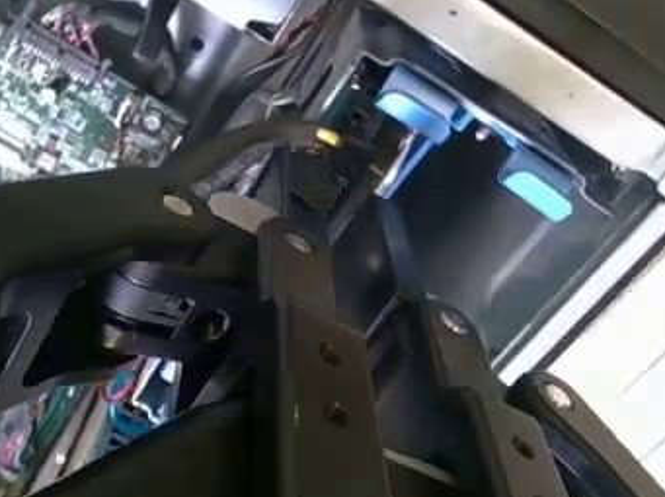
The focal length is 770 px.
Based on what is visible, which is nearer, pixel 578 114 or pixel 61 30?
pixel 578 114

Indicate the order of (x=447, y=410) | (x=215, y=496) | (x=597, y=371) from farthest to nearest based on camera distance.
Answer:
(x=597, y=371) → (x=447, y=410) → (x=215, y=496)

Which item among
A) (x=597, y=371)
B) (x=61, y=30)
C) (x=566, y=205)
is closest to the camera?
(x=566, y=205)

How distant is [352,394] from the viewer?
8.7cm

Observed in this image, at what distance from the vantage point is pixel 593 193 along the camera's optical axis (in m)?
0.174

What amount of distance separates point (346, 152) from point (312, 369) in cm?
8.8

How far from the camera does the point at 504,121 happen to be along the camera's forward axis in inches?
6.46

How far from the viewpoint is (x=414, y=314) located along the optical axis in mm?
121

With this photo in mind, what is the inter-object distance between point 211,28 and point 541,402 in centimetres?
23.3

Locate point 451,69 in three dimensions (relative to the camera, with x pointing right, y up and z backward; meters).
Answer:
(0.025, 0.038, -0.163)

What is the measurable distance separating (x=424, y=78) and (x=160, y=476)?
0.110 m

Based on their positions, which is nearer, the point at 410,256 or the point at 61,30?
the point at 410,256

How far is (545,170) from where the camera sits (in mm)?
167

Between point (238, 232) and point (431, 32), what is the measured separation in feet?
0.183

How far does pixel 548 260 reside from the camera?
0.647 feet

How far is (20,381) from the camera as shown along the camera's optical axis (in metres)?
0.089

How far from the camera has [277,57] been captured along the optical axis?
0.714ft

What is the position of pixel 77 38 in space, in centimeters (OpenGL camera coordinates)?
(-9.7, 8.0, -28.6)

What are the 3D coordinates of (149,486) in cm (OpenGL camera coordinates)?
(-1.7, -2.2, -7.2)

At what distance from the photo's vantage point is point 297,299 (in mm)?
103

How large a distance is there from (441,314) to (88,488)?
68 millimetres

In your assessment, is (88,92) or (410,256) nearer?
(410,256)
